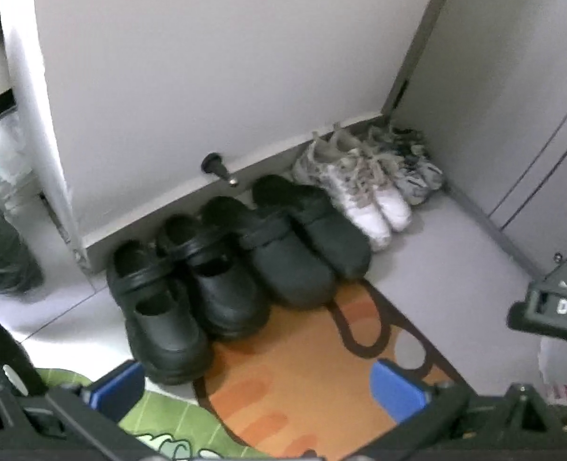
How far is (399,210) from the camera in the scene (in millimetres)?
730

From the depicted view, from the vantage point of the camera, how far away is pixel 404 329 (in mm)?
618

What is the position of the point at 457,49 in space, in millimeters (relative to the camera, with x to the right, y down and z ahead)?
(463, -494, 761)

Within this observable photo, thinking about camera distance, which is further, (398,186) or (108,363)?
(398,186)

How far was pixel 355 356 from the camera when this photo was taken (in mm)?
558

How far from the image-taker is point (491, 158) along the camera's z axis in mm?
837

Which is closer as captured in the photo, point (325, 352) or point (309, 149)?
point (325, 352)

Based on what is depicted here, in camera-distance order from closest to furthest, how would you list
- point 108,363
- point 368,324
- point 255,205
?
point 108,363, point 368,324, point 255,205

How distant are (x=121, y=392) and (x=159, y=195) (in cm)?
49.5

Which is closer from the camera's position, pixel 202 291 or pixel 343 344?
pixel 202 291

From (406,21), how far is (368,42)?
0.167 m

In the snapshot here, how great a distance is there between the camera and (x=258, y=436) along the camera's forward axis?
17.25 inches

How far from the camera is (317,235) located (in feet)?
2.058

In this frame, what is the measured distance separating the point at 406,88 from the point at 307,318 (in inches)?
29.36

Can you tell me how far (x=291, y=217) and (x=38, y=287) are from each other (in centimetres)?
46.5

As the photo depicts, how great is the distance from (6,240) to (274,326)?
1.474ft

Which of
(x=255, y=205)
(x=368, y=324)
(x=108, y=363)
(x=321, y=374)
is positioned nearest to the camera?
(x=108, y=363)

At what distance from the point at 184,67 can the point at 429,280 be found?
62.4cm

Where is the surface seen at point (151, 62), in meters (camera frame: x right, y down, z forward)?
(-0.155, -0.212, 0.374)

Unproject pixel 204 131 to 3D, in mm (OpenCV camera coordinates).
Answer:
(-123, -161, 538)

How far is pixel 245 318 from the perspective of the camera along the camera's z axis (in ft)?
1.583

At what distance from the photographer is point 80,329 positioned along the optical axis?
0.469 metres

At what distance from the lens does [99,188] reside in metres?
0.444
